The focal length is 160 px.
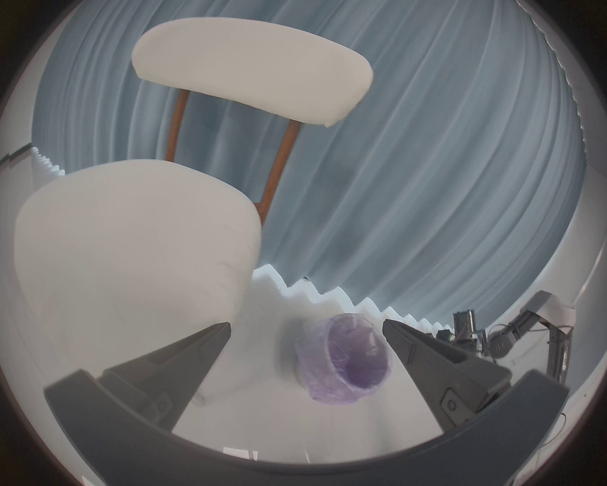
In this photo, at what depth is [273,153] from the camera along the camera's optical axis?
0.47 meters

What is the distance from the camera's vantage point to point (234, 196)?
293 mm

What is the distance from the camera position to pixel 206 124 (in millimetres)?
384

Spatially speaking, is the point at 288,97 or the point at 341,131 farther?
the point at 341,131

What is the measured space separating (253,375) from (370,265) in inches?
25.04

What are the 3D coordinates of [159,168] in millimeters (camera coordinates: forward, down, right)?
(244, -151, -288)

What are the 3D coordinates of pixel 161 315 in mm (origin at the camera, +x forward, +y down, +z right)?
(97, 56, -111)

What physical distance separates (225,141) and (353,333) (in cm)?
66.8

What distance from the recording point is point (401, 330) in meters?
0.07

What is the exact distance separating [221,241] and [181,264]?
0.06 m

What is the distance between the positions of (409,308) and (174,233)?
1.12m

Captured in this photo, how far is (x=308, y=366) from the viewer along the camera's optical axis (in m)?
0.36

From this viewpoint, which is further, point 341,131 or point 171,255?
point 341,131

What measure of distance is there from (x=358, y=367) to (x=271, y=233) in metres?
0.54

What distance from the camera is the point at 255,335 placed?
51.9 centimetres

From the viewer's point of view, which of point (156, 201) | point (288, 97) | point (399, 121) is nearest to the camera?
point (156, 201)

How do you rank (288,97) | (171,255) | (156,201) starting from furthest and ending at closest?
(288,97) → (156,201) → (171,255)

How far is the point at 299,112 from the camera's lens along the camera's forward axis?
0.23 m

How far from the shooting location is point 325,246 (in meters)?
0.67

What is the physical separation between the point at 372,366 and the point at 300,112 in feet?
2.05

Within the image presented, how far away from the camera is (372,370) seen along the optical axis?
377mm

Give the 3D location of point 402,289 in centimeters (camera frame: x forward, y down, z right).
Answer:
(75.8, 23.9, 51.6)

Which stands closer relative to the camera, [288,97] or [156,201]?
[156,201]
